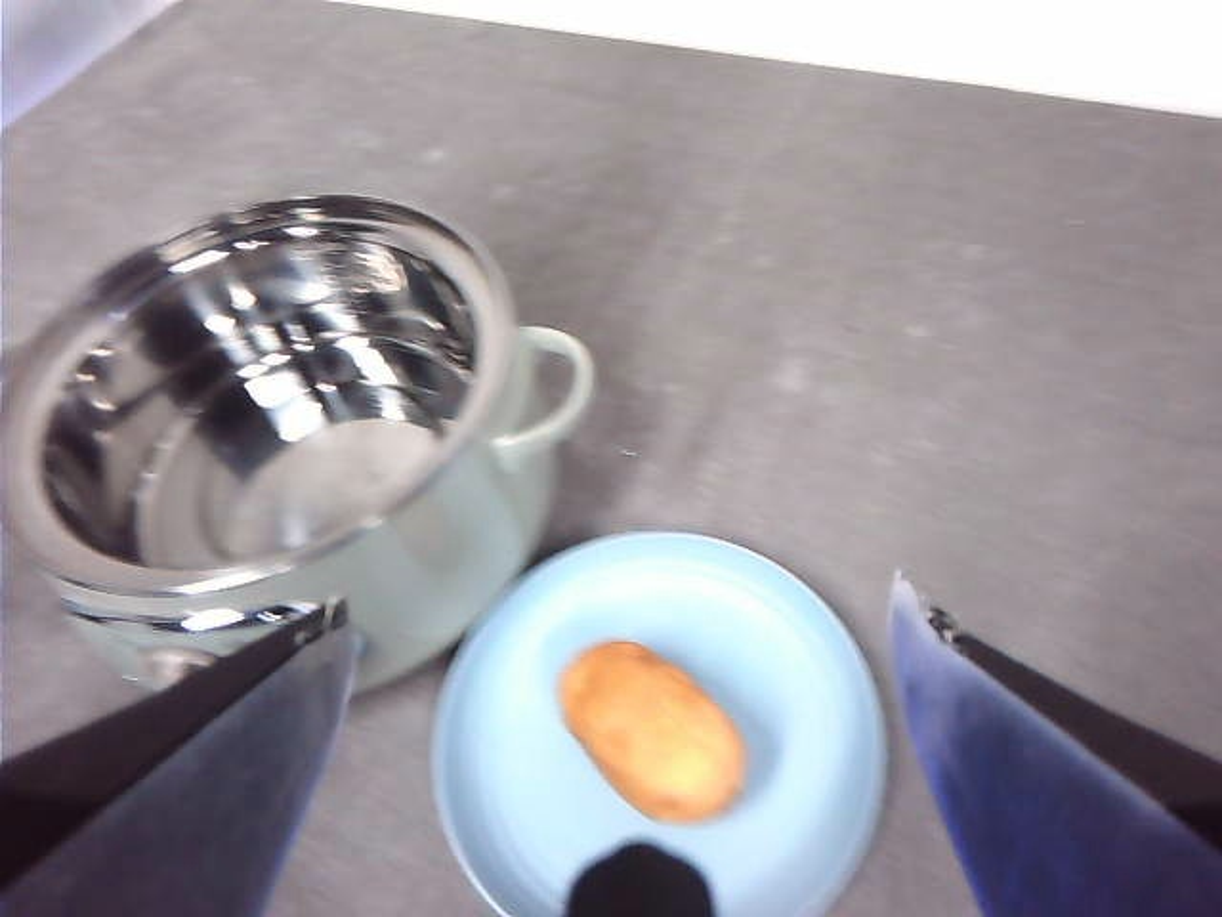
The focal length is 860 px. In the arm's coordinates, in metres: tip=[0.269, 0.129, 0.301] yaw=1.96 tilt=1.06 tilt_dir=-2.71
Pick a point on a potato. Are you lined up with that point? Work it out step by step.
Potato: pixel (655, 734)
Where the gripper would land if it went straight down: below the image
Gap right in the image ~ 0.000 m
Gap up in the image ~ 0.071 m
Image right, in the arm's axes = (cos(yaw), sin(yaw)) = (cos(1.96), sin(1.96)) = (-0.379, 0.925)
Image up, in the arm's axes = (-sin(yaw), cos(yaw)) = (-0.925, -0.379)
Move = gap right * image right + gap up * image up = 0.000 * (-0.379, 0.925) + 0.071 * (-0.925, -0.379) = (-0.066, -0.027) m
Target = tip + move = (0.269, 0.129) + (-0.066, -0.027) = (0.203, 0.102) m
Distance to move = sqrt((-0.066)**2 + (-0.027)**2) = 0.071 m
Lined up (within 0.02 m)? 0.071 >= 0.02, so no
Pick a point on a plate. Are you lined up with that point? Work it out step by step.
Plate: pixel (527, 807)
Where the gripper would land if it went straight down: below the image
Gap right in the image ~ -0.060 m
Gap up in the image ~ 0.061 m
Image right, in the arm's axes = (cos(yaw), sin(yaw)) = (cos(1.96), sin(1.96)) = (-0.379, 0.925)
Image up, in the arm's axes = (-sin(yaw), cos(yaw)) = (-0.925, -0.379)
Move = gap right * image right + gap up * image up = -0.060 * (-0.379, 0.925) + 0.061 * (-0.925, -0.379) = (-0.034, -0.079) m
Target = tip + move = (0.269, 0.129) + (-0.034, -0.079) = (0.235, 0.050) m
Distance to move = sqrt((-0.034)**2 + (-0.079)**2) = 0.086 m
Lined up (within 0.02 m)? 0.086 >= 0.02, so no
